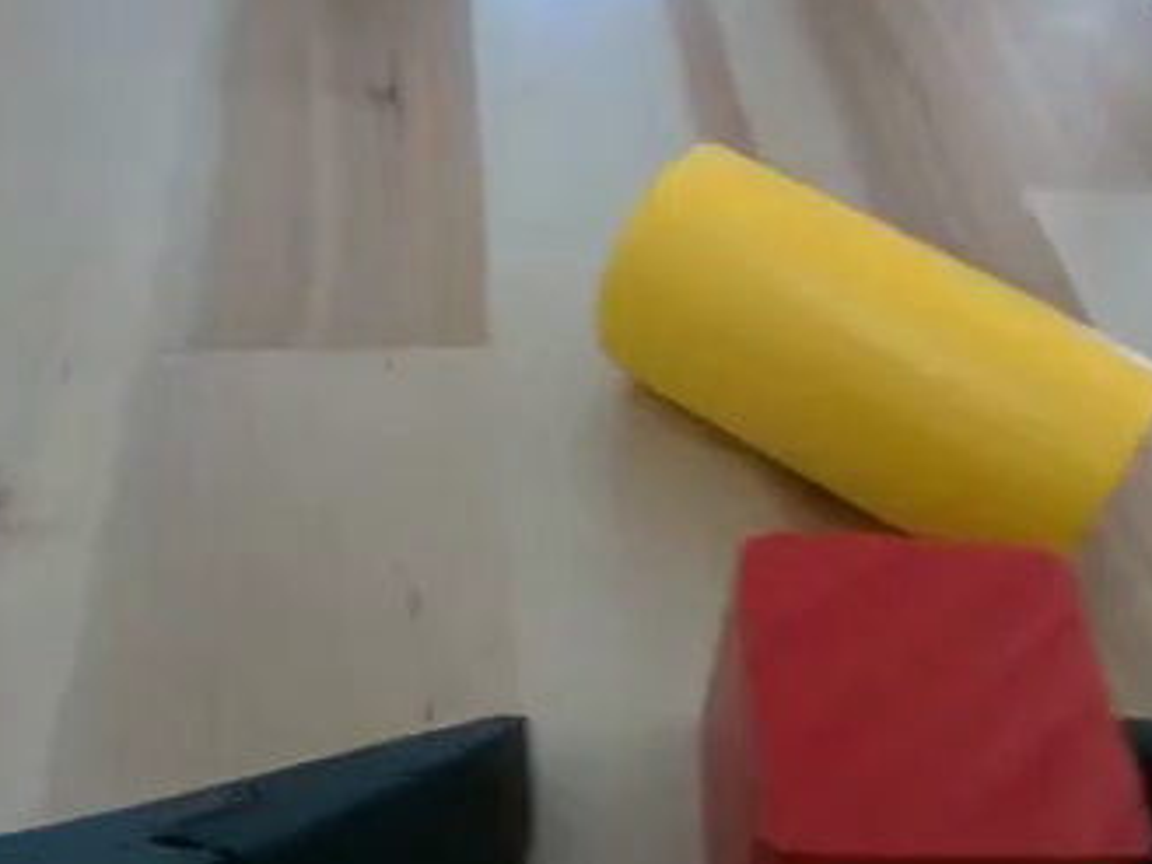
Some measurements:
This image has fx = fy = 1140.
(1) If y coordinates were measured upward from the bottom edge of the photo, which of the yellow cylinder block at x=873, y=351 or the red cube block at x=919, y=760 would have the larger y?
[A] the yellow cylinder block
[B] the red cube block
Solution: A
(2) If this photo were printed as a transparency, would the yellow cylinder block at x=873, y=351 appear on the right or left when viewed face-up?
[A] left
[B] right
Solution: B
